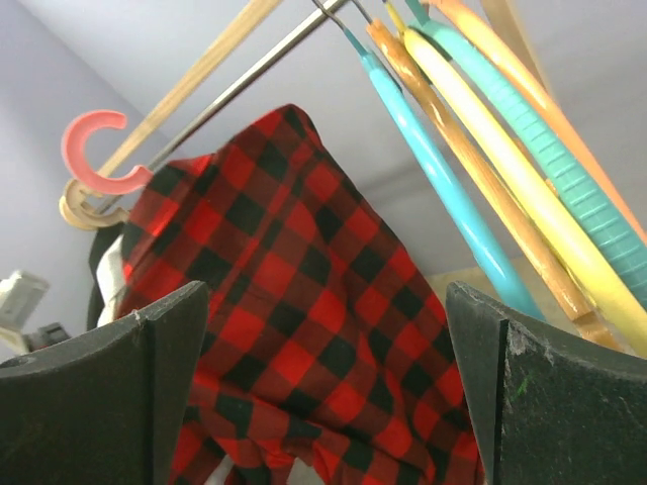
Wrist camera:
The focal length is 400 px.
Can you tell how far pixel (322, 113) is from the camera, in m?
around 0.656 metres
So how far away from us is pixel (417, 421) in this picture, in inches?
around 21.7 inches
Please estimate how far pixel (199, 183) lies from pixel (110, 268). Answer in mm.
around 207 millimetres
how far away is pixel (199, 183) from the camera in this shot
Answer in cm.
around 42.1 centimetres
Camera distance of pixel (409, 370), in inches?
around 22.3 inches
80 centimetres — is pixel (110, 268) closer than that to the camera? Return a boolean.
true
